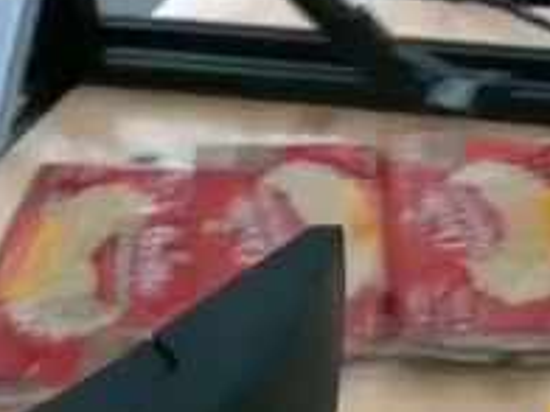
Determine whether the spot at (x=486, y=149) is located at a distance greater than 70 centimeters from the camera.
No

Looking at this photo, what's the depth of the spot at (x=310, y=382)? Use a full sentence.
The estimated depth of the spot at (x=310, y=382) from the camera is 8.9 centimeters.

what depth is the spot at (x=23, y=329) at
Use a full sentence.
The spot at (x=23, y=329) lies at roughly 41.2 centimeters from the camera.

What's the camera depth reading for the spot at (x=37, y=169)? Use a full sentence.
From the lens, the spot at (x=37, y=169) is about 51.1 centimeters away.

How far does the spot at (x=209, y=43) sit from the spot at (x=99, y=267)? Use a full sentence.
The actual distance between the spot at (x=99, y=267) and the spot at (x=209, y=43) is close to 23.2 centimeters.

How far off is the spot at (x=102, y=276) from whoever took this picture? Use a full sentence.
The z-distance from the camera to the spot at (x=102, y=276) is 43.6 centimeters.

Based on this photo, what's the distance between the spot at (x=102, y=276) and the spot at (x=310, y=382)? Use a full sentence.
The actual distance between the spot at (x=102, y=276) and the spot at (x=310, y=382) is close to 35.6 centimeters.

